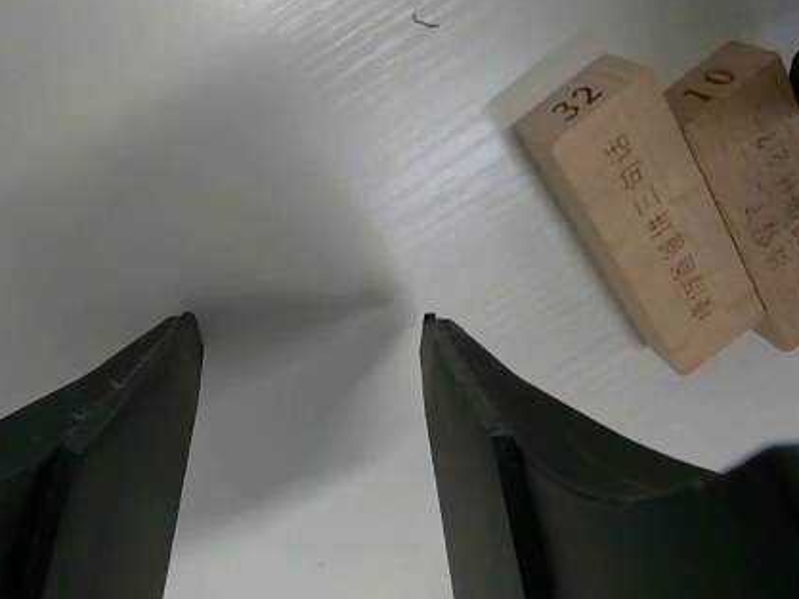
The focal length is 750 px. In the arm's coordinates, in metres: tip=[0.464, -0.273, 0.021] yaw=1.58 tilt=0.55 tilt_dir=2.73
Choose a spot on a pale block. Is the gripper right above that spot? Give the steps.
Pale block: at (734, 104)
Spot straight below the gripper: (298, 315)
Gap right in the picture ~ 0.085 m
Gap up in the picture ~ 0.042 m
Picture right, in the arm's axes = (cos(yaw), sin(yaw)) = (cos(1.58), sin(1.58)) = (-0.009, 1.000)
Picture up, in the arm's axes = (-sin(yaw), cos(yaw)) = (-1.000, -0.009)
Move = gap right * picture right + gap up * picture up = 0.085 * (-0.009, 1.000) + 0.042 * (-1.000, -0.009) = (-0.043, 0.085) m
New position = tip + move = (0.464, -0.273) + (-0.043, 0.085) = (0.421, -0.188) m
Distance to move = sqrt((-0.043)**2 + 0.085**2) = 0.095 m
Lined up (within 0.02 m)? 0.095 >= 0.02, so no
